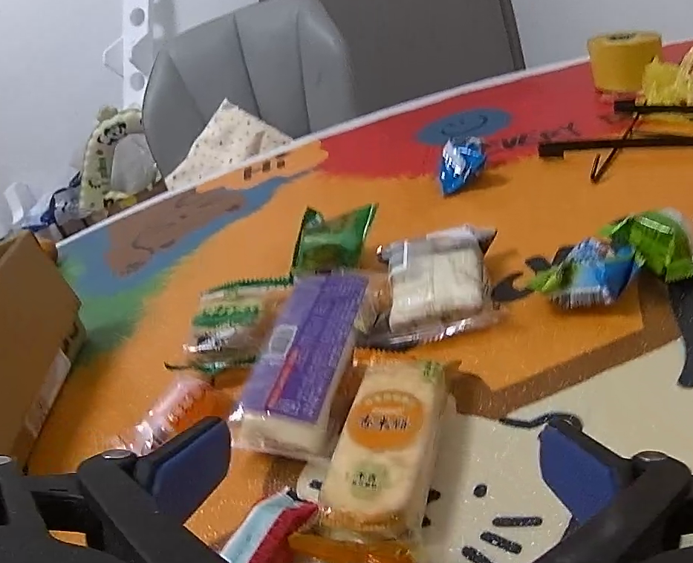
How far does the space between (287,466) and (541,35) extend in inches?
71.82

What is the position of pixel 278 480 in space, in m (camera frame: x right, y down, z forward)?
(-0.031, 0.090, 0.241)

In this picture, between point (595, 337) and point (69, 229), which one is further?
point (69, 229)

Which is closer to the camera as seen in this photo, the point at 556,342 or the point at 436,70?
the point at 556,342

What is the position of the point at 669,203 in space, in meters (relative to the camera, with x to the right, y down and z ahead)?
(0.206, -0.051, 0.312)

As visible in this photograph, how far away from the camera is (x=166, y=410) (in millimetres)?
273

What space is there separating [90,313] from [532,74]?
0.54 m

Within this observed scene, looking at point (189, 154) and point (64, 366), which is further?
point (189, 154)

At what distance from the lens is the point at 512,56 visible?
6.393ft

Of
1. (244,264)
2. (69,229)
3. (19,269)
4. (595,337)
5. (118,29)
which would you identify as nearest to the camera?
(595,337)

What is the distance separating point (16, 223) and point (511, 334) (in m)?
2.19

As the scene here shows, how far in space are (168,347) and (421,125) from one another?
1.132 ft

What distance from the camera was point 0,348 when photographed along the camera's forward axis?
0.30 metres

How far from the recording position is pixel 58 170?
2022mm

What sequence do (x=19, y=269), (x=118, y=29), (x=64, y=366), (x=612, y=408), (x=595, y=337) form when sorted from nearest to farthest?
(x=612, y=408), (x=595, y=337), (x=19, y=269), (x=64, y=366), (x=118, y=29)

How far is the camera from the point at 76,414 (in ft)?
1.10

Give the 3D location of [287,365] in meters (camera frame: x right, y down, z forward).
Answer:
(-0.028, 0.039, 0.260)

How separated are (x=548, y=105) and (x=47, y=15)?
6.486 feet

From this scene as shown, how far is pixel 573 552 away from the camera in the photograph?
0.201 feet

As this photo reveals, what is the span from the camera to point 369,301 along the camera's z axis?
11.82 inches

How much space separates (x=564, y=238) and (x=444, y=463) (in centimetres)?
16.9

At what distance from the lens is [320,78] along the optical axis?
105.0 cm

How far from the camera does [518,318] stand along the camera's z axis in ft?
0.91
